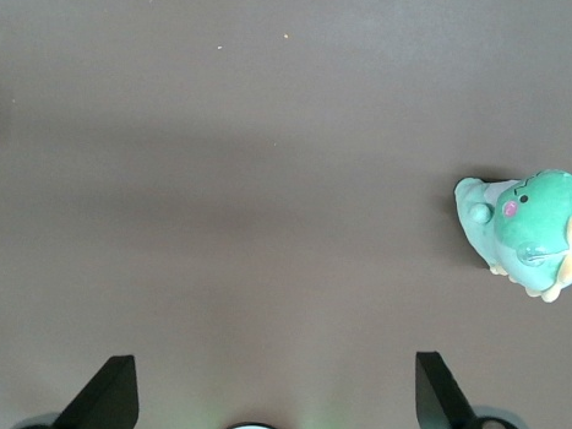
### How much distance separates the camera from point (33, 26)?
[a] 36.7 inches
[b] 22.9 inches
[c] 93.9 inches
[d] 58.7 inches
b

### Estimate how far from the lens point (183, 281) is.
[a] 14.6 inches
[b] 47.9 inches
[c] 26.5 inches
c

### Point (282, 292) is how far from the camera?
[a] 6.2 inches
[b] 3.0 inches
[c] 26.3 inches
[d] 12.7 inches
c

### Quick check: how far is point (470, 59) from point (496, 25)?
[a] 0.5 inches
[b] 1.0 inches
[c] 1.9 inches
c

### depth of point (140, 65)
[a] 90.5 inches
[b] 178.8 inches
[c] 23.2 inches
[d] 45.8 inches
c

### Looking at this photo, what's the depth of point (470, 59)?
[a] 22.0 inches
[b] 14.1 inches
a

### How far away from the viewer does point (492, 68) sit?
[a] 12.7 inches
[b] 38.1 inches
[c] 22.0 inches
c

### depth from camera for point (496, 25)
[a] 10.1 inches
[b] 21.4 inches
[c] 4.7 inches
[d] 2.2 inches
b

